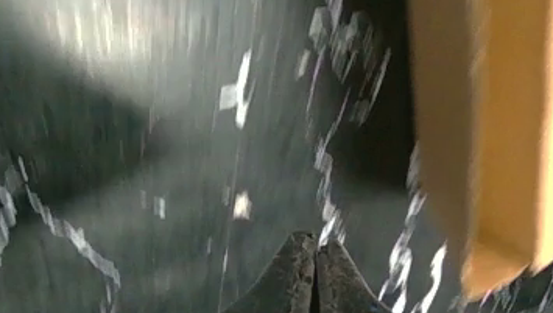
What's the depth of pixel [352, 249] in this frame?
~0.228 m
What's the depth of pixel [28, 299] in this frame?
~0.164 m
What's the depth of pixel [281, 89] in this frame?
~0.182 m
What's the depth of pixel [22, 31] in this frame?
~0.139 m
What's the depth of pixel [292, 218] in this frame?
~0.205 m
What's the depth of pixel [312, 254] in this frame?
~0.131 m
